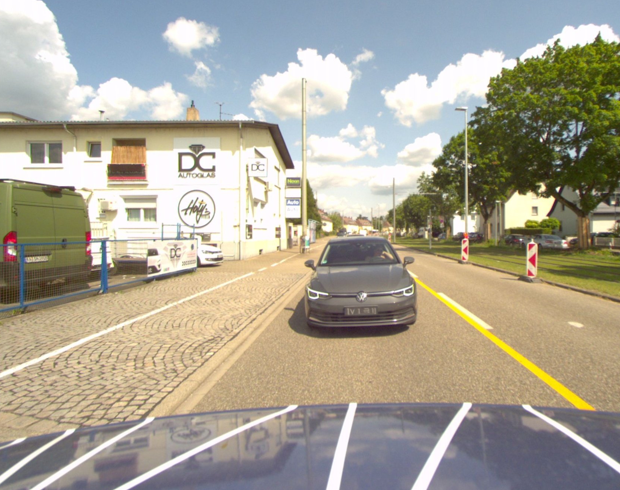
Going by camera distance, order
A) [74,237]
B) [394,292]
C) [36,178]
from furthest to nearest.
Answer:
[36,178] → [74,237] → [394,292]

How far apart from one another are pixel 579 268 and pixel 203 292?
50.6ft

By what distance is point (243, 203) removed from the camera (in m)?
18.4

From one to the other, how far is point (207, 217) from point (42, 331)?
1276cm

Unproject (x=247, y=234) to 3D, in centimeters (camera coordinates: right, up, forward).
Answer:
(-319, 56, 1870)

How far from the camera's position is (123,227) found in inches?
766

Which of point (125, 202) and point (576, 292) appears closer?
point (576, 292)

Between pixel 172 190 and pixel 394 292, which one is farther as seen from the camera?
pixel 172 190

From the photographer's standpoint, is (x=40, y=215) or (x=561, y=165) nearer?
(x=40, y=215)

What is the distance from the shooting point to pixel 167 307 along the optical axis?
7.89 metres

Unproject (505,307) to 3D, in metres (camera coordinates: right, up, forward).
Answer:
(4.23, -1.34, 6.80)

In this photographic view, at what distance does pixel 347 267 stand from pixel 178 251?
701 centimetres

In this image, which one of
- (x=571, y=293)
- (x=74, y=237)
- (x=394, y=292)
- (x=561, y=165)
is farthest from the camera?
(x=561, y=165)

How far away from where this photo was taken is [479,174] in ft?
117

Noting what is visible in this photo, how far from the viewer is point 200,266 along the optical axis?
49.0 ft

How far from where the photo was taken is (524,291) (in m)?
8.54

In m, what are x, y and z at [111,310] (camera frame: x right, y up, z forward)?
(-3.97, -1.34, 7.60)

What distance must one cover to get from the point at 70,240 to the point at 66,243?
12 cm

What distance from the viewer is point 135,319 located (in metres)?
6.89

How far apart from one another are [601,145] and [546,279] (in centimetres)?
1262

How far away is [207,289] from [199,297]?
1.18 m

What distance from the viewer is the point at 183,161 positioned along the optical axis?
61.5 feet

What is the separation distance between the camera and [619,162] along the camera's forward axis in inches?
744
